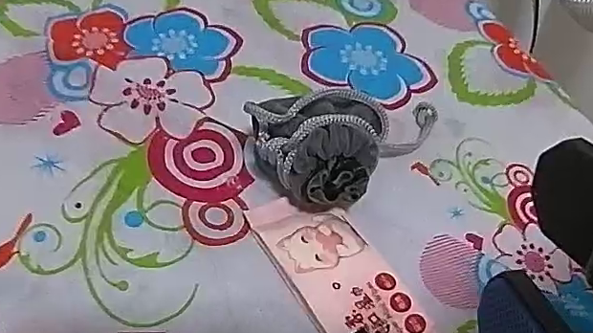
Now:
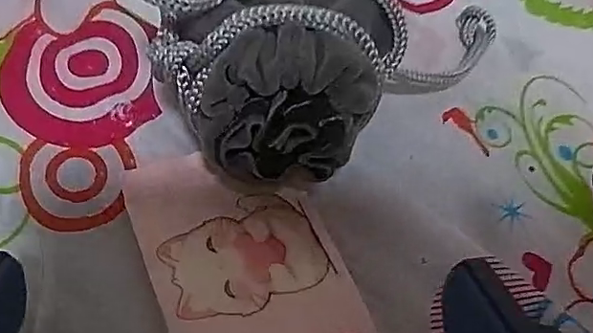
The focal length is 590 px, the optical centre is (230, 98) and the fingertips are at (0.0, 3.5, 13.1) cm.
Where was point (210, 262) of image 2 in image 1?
[305, 247]
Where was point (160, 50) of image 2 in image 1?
[264, 143]
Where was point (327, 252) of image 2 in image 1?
[360, 236]
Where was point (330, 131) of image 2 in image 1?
[359, 174]
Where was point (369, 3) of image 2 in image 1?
[367, 109]
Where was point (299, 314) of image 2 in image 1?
[355, 265]
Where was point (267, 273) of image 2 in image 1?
[335, 248]
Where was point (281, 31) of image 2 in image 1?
[330, 128]
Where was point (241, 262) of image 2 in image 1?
[321, 245]
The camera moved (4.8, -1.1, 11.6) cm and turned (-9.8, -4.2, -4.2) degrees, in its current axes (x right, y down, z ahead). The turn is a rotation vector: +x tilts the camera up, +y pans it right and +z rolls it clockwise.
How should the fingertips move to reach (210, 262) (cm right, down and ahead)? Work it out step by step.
Match in image 1: (305, 247)
Lens distortion: small
Corrected for the turn = (305, 247) rotated by (9.8, 4.2, 4.2) degrees = (339, 151)
Disparity in x = 339 - 210 = 129 px
Pixels from centre = 339 - 230 = 109 px
Depth = (focal length × move right - pixels from centre × move ahead) / disparity = (590 × 4.8 - 109 × 11.6) / 129 = (2832 - 1264.4) / 129 = 1567.6 / 129 = 12.2 cm
Right of the camera = (x - centre x) × depth / focal length = (210 - 230) × 12.2 / 590 = -0.4 cm
Down from the camera = (y - centre y) × depth / focal length = (262 - 98) × 12.2 / 590 = 3.4 cm
Offset = (right, down, depth) - fingertips = (-0.4, 3.4, 12.2) - (0.0, 3.5, 13.1) = (-0.4, -0.1, -0.9) cm
Between the fingers? yes
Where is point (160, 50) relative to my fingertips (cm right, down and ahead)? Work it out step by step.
Match in image 1: (264, 143)
Lens distortion: small
Corrected for the turn = (264, 143) rotated by (9.8, 4.2, 4.2) degrees = (308, 46)
Disparity in x = 308 - 160 = 148 px
Pixels from centre = 308 - 230 = 78 px
Depth = (focal length × move right - pixels from centre × move ahead) / disparity = (590 × 4.8 - 78 × 11.6) / 148 = (2832 - 904.8) / 148 = 1927.2 / 148 = 13.0 cm
Right of the camera = (x - centre x) × depth / focal length = (160 - 230) × 13.0 / 590 = -1.5 cm
Down from the camera = (y - centre y) × depth / focal length = (50 - 98) × 13.0 / 590 = -1.1 cm
Offset = (right, down, depth) - fingertips = (-1.5, -1.1, 13.0) - (0.0, 3.5, 13.1) = (-1.5, -4.6, -0.1) cm
Between the fingers? no
